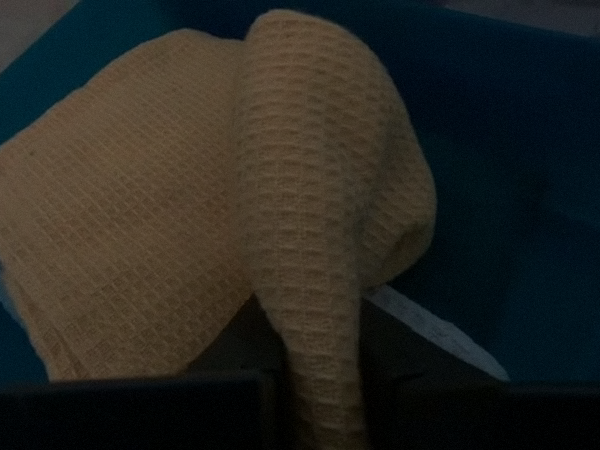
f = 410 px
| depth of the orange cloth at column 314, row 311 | 0.072 m. |
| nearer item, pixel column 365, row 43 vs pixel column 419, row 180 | Pixel column 419, row 180. |
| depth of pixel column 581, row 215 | 0.159 m. |
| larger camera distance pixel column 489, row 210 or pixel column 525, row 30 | Pixel column 489, row 210. |
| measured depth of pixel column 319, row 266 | 0.075 m. |
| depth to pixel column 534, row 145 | 0.150 m. |
